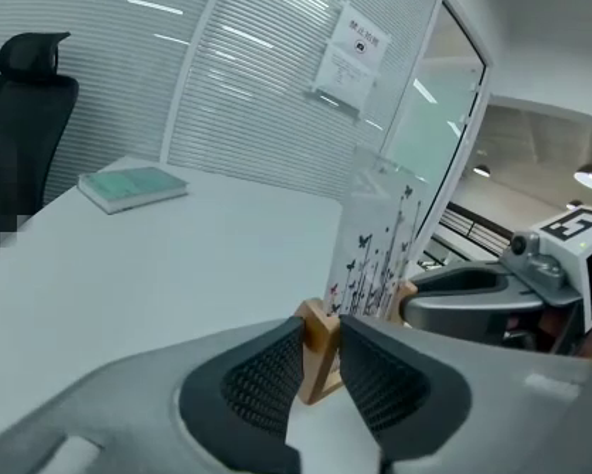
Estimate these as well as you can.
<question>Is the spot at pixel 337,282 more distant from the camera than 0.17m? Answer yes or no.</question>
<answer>no</answer>
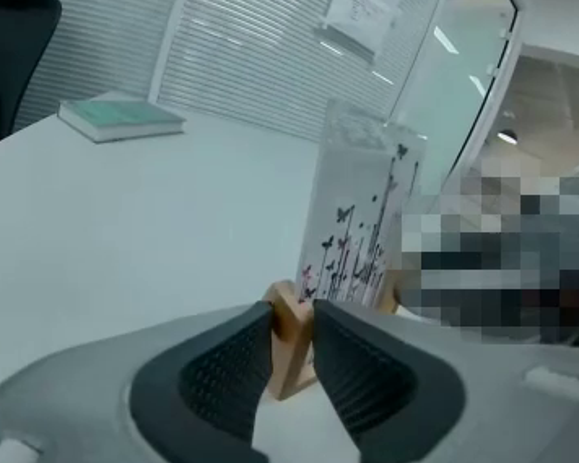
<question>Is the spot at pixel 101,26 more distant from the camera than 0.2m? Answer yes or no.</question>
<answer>yes</answer>
